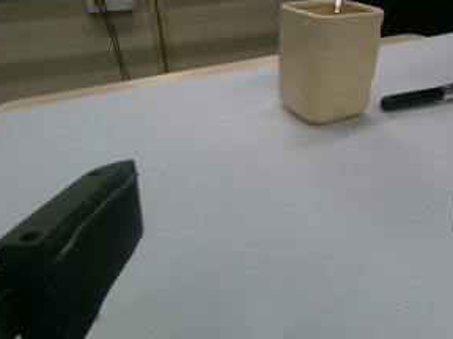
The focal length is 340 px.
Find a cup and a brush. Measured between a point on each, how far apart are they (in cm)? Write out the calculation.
Cup: pixel (332, 60), depth ≈ 31.1 cm
Brush: pixel (441, 90), depth ≈ 39.4 cm
Offset across the image ≈ 14.3 cm
Depth offset = 39.4 − 31.1 = 8.3 cm
Total distance = √(offset across the image² + depth offset²) = √(14.3² + 8.3²) = 16.5 cm
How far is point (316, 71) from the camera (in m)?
0.316
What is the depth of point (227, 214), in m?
0.242
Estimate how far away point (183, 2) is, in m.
1.441
